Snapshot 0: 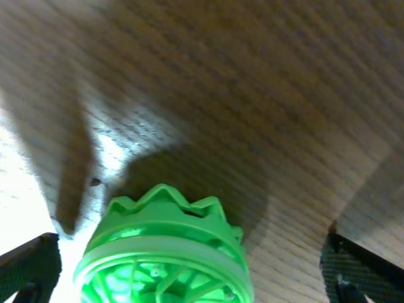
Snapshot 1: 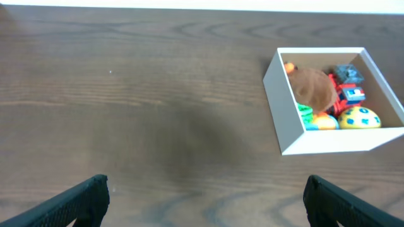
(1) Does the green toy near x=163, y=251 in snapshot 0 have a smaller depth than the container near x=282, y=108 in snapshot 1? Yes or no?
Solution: yes
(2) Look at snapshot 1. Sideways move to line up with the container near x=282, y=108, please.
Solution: right 149 mm
